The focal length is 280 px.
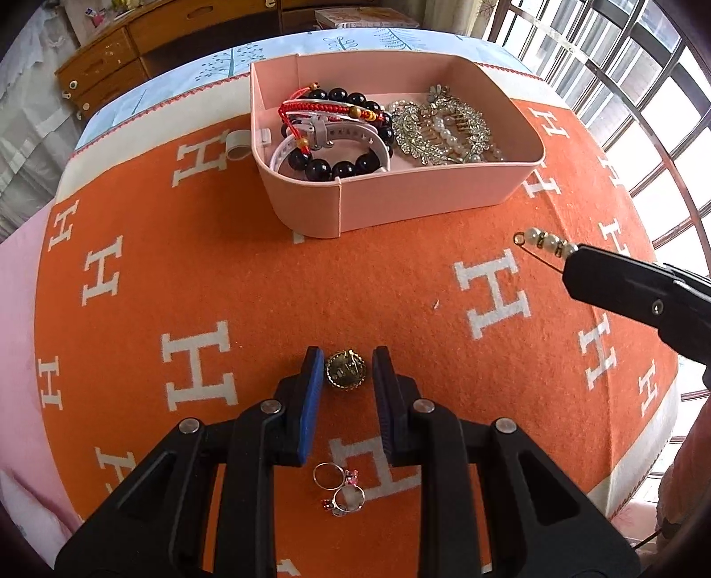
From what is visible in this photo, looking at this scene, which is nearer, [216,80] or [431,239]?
[431,239]

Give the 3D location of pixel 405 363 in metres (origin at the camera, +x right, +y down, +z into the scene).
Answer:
(0.029, 0.043, 0.152)

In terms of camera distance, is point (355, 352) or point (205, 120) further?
point (205, 120)

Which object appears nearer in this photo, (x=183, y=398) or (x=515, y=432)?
(x=515, y=432)

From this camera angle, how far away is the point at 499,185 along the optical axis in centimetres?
15.7

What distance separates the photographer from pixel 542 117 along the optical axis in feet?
0.779

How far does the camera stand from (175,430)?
0.198 ft

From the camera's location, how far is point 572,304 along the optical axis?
16.8 cm

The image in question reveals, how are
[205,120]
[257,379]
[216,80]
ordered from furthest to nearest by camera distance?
[216,80], [205,120], [257,379]

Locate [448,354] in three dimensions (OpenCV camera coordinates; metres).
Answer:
(0.056, 0.039, 0.154)

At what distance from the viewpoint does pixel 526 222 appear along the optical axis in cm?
18.5

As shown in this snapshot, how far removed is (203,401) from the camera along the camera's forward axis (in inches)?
5.41

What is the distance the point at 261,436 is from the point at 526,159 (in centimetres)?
23.9

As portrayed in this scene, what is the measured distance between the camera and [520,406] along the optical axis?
146mm

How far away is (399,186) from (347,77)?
0.474 ft

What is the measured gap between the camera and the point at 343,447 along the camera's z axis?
13.6 cm

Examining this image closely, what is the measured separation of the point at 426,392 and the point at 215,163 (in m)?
0.226

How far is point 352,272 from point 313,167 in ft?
0.244

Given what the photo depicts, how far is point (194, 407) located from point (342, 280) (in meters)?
0.123

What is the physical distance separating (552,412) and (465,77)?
298 mm

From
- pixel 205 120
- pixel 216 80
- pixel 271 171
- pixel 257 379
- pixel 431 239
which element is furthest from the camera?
pixel 216 80

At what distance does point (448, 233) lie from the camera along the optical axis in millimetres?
177

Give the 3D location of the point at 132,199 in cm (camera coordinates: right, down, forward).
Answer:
(-19.5, -7.7, 17.2)
